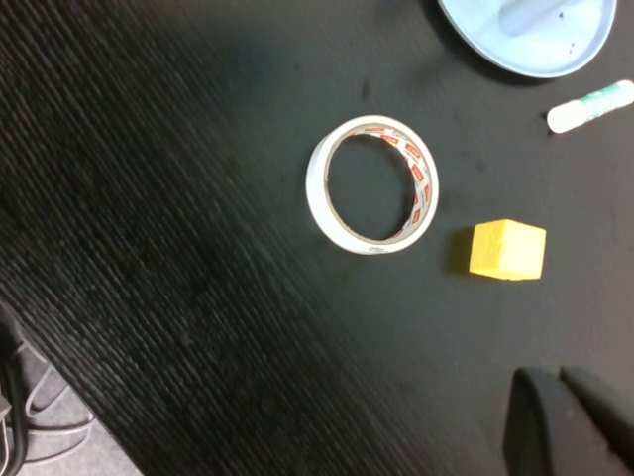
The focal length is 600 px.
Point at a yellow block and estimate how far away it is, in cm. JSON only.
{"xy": [507, 251], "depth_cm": 44.9}
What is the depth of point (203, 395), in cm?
39.2
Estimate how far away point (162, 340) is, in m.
0.385
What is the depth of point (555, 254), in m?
0.519
